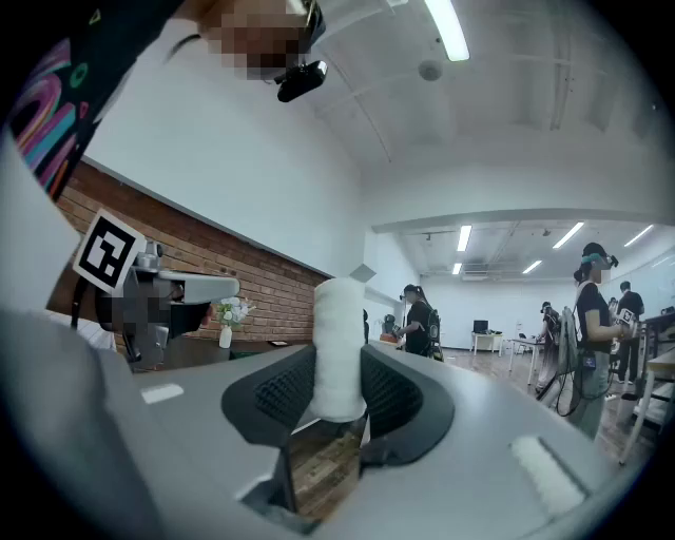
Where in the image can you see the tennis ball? not visible
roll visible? yes
